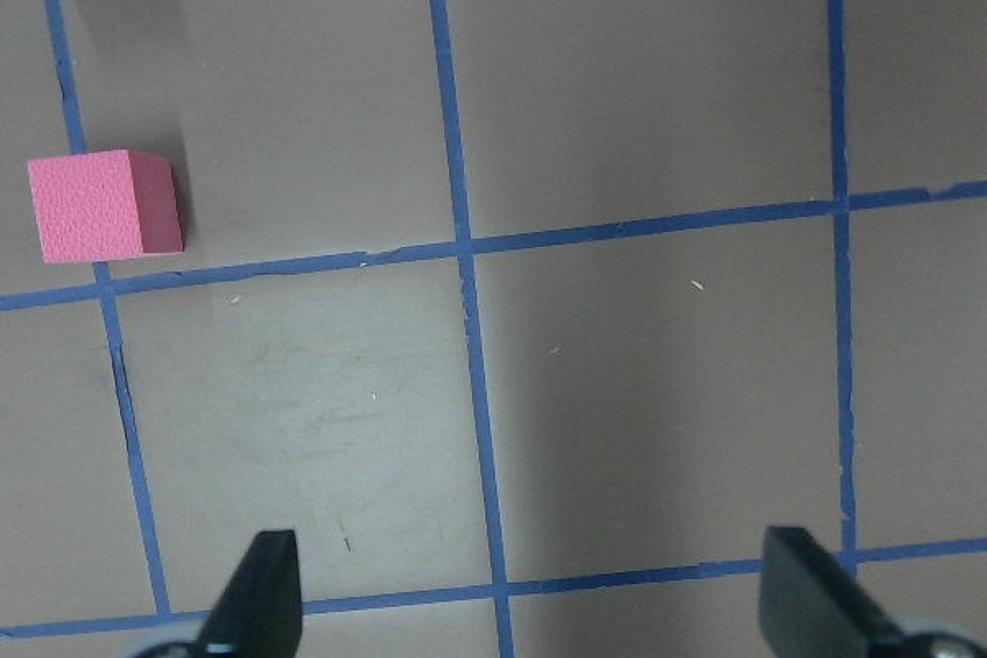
**Question:** What's the z-distance of the pinkish-red block from the camera (cm)?
**Answer:** Roughly 44.4 cm from the viewpoint.

**Question:** From the wrist cam's point of view, where is the pinkish-red block relative to the gripper's aim, horizontally and vertically (cm)?
**Answer:** Go 23.2 cm left and 6.4 cm up.

